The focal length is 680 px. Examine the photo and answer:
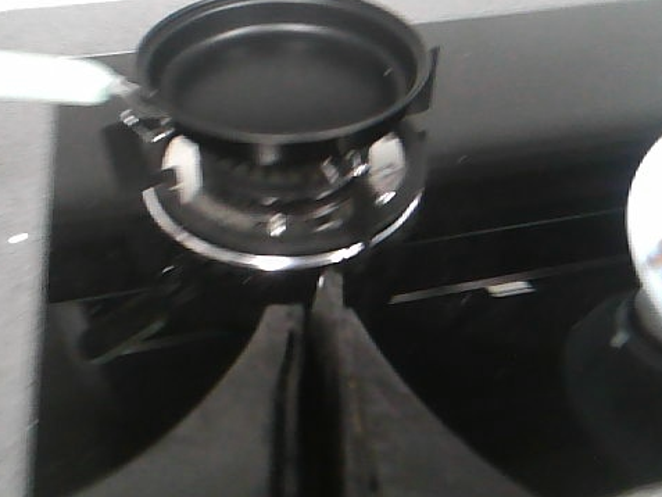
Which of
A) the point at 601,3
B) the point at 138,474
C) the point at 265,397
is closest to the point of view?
the point at 138,474

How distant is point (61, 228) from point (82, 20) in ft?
0.86

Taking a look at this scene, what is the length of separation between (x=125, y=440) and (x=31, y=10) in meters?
0.44

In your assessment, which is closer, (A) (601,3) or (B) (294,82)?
(B) (294,82)

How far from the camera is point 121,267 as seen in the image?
381 mm

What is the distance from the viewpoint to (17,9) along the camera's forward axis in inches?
23.05

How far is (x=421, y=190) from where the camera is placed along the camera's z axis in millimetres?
416

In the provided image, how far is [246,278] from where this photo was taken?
37.3 centimetres

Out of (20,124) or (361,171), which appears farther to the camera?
(20,124)

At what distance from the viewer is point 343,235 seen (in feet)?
1.26

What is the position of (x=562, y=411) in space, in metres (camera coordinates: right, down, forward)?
(0.108, 0.075, 0.327)

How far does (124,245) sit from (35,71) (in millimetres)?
115

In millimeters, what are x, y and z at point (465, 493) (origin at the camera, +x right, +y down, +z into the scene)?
(13, 23, 68)

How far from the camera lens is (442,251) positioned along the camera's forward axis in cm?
39.4

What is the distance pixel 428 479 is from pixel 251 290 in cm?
30.1

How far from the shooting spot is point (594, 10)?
23.98 inches

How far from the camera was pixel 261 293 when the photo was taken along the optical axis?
1.204 feet

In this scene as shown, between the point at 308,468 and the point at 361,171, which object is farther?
the point at 361,171

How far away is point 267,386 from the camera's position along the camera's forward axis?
0.304ft

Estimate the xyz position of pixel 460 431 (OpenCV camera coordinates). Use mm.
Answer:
(58, 82, 318)

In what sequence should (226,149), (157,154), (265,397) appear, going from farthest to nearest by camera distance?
(157,154), (226,149), (265,397)

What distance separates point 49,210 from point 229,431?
0.37 m
